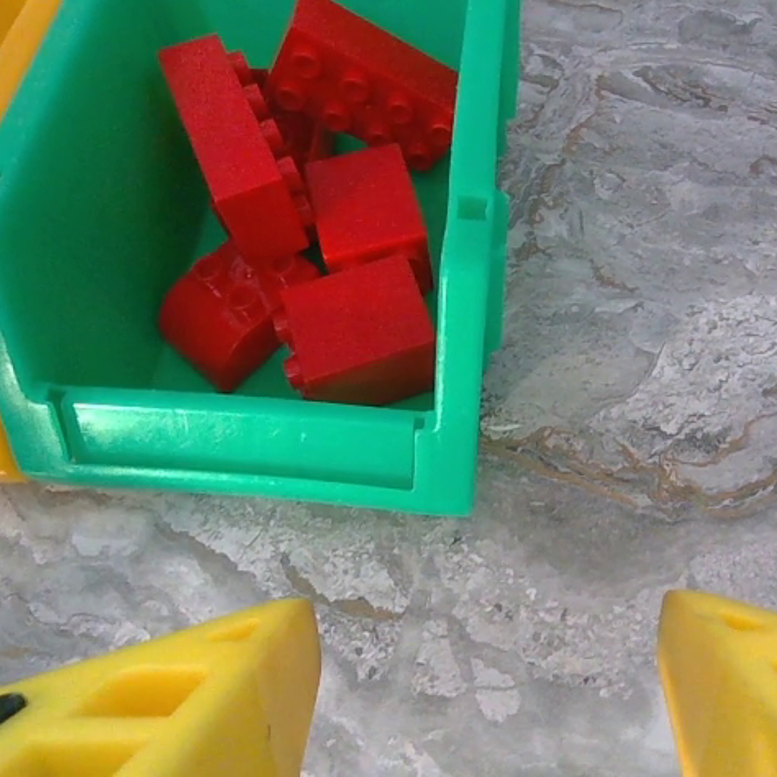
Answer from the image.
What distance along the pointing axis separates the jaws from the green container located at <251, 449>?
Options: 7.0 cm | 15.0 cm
7.0 cm
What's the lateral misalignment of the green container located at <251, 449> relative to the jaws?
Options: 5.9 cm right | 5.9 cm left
5.9 cm left
